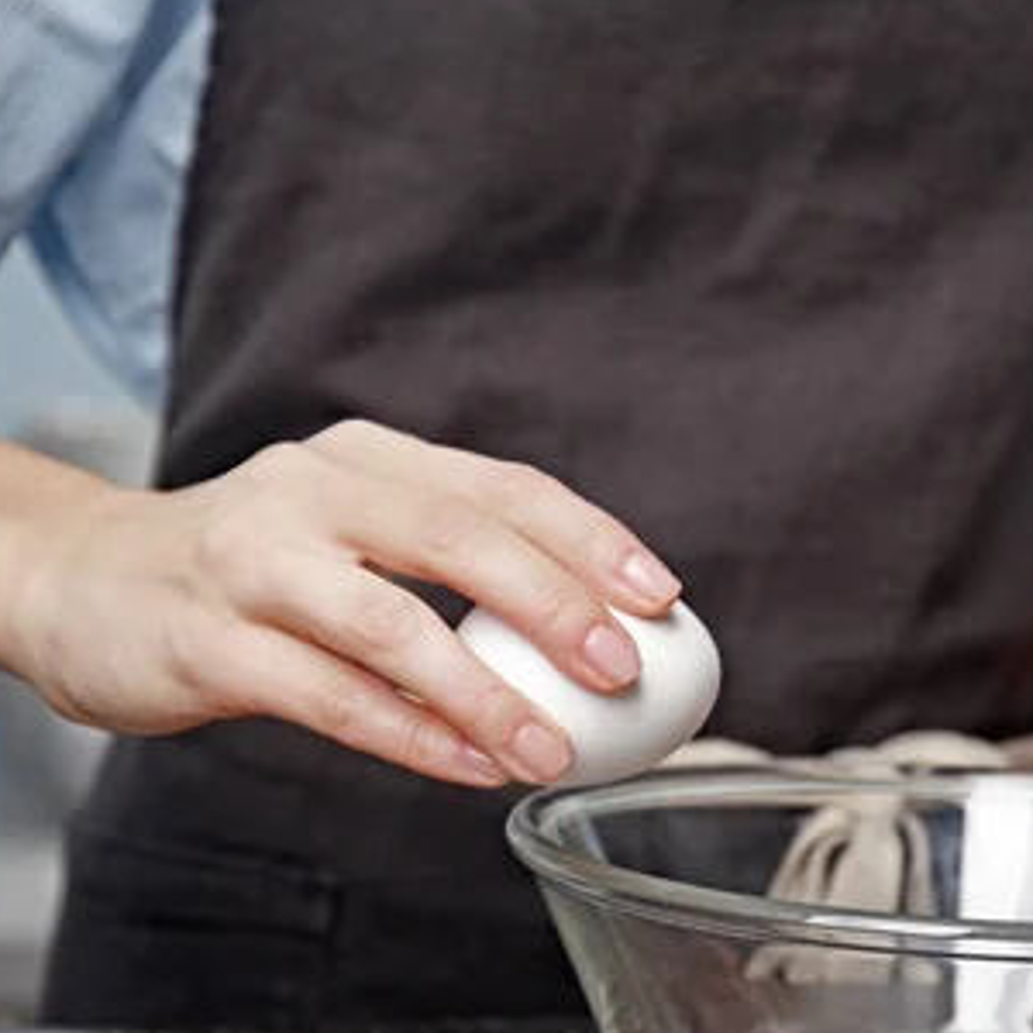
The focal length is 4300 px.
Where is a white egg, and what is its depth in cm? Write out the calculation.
Location: (614, 714)
Edge pixels: (459, 638), (714, 704)
Size in the image = sqrt((714 - 459)**2 + (704 - 638)**2) = 263 px
Physical size ~ 5.6 cm
Depth = focal length * physical size / size in the image = 4300 * 5.6 / 263 = 91.6 cm
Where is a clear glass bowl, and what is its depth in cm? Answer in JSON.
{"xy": [958, 983], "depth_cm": 98.2}
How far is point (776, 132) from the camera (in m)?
1.203
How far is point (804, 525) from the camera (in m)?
1.196
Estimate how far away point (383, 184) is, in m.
1.175
